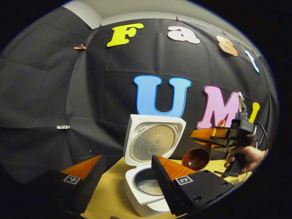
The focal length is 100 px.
The difference in camera distance, the point at column 112, row 111 minus the rice cooker at column 144, row 184, is 0.309 m.
The point at column 150, row 89 appears at a camera distance of 0.564 m.
The camera sees the point at column 141, row 142 at a depth of 0.334 m.
Comparing how far the point at column 72, row 132 and the point at column 55, row 74 are from the camera, the nearer is the point at column 55, row 74.
From the lens, the point at column 95, row 83 is about 0.619 m away.
A straight line from the rice cooker at column 144, row 184 to the point at column 60, row 82 would be 0.839 m long.
